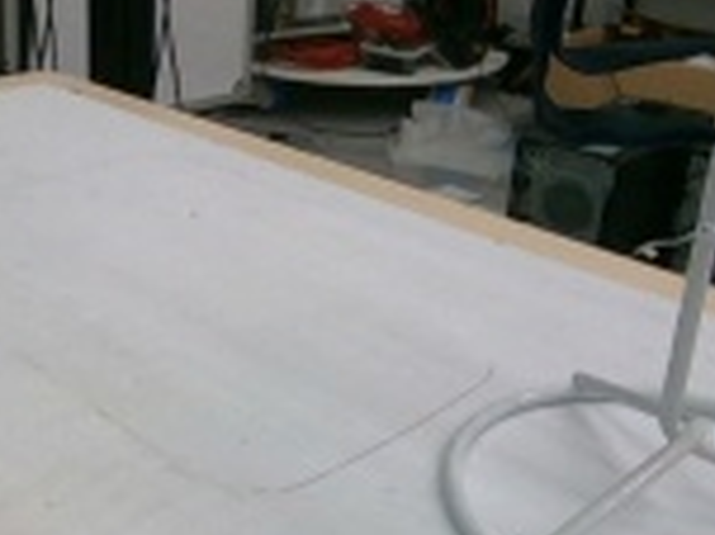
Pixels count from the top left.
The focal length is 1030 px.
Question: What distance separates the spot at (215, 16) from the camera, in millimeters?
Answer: 2730 mm

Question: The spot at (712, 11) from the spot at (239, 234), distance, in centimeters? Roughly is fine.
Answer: 291 cm

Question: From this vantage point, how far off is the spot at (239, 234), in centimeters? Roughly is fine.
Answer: 50 cm

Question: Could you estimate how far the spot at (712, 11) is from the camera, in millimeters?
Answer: 3127 mm

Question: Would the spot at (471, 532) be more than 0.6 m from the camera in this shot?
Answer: no

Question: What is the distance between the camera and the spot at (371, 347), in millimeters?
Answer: 410 mm

